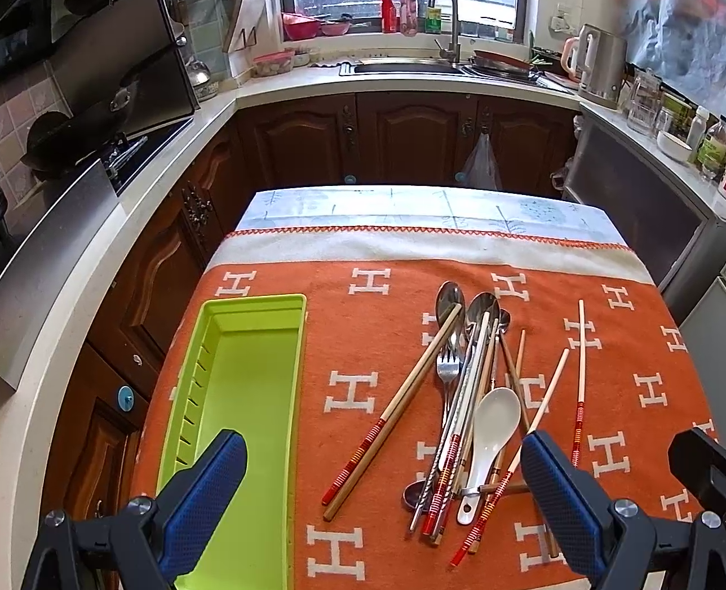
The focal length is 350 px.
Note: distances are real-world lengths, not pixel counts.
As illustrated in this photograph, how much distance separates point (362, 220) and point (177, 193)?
1.257 feet

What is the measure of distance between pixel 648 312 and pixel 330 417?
0.452 meters

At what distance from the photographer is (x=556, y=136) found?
0.958 metres

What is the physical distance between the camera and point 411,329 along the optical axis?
36.9cm

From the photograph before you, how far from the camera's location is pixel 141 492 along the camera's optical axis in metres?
0.249

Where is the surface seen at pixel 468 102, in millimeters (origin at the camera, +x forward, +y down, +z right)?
(903, -594, 307)

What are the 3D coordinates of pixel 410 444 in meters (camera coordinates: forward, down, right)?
(0.283, 0.131, 0.041)

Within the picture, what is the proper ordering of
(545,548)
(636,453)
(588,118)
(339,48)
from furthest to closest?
(339,48), (588,118), (636,453), (545,548)

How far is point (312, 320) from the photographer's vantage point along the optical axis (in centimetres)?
38.5

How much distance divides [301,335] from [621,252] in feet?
1.664

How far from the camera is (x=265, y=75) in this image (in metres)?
1.068

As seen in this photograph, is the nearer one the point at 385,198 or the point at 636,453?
the point at 636,453

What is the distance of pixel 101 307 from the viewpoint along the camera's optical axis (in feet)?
1.218

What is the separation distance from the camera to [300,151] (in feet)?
3.319

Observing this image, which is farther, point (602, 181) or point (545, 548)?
point (602, 181)

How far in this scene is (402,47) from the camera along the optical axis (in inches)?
46.92

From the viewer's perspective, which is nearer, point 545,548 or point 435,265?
point 545,548

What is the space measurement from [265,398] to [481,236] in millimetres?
359

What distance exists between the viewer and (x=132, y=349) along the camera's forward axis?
1.438 feet

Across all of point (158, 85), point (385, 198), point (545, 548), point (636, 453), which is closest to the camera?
point (545, 548)

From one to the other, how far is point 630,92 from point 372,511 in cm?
133.6

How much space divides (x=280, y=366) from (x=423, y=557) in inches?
8.97

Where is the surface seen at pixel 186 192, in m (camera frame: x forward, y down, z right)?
(0.631, -0.221, -0.364)
